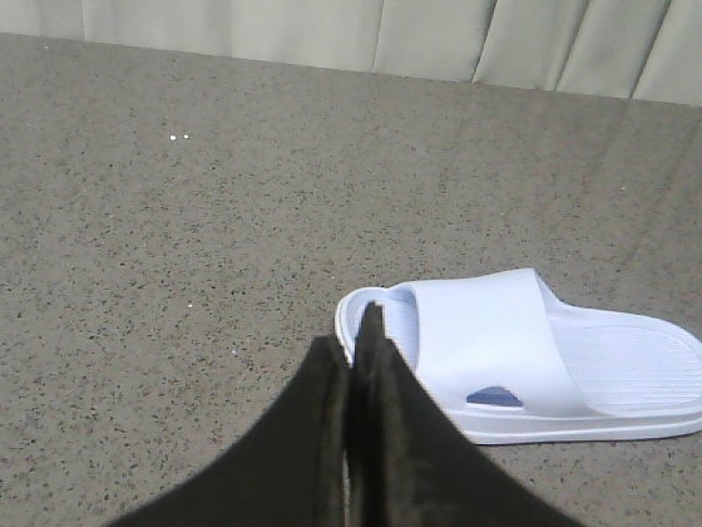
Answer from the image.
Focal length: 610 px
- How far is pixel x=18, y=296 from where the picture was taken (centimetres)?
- I'd say 39.5 centimetres.
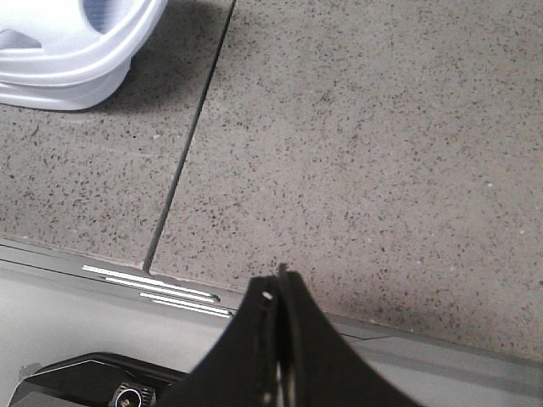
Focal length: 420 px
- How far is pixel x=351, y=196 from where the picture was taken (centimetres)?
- I'd say 27.0 centimetres.
